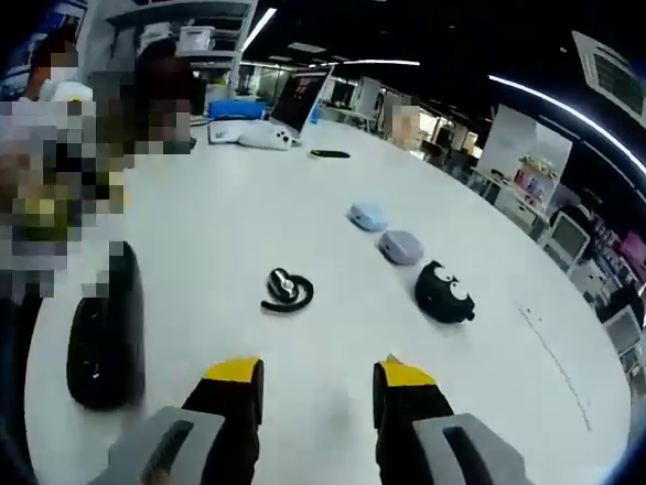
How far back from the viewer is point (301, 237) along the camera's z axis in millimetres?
261

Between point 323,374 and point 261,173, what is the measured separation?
348 mm

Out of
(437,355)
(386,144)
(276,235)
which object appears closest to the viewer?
(437,355)

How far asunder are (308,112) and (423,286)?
1.791ft

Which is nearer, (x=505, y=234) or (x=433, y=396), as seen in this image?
(x=433, y=396)

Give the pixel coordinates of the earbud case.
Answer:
(105, 326)

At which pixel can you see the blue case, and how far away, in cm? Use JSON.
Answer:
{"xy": [366, 217], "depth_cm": 30.3}

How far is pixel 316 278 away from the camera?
0.704 ft

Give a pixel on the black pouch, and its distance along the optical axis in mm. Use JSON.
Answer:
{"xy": [443, 291], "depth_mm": 198}

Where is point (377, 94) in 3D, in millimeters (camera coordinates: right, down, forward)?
(1368, -3759, 4901)

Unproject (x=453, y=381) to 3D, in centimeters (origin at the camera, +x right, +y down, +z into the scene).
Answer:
(11.0, 11.5, 14.6)

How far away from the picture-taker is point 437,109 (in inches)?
181.65

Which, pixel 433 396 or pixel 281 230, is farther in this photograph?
pixel 281 230

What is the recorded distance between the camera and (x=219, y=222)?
9.84 inches

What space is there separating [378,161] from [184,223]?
24.02 inches

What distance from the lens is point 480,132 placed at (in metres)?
4.147

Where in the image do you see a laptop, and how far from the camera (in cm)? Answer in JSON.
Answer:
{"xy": [303, 95], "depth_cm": 60.0}

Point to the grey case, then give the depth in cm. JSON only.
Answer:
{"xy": [399, 246], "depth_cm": 25.9}

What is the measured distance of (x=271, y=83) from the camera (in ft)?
15.925

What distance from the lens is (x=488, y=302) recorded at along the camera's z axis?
0.244 meters

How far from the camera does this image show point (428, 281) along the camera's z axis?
21.2cm

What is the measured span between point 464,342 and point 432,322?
42mm
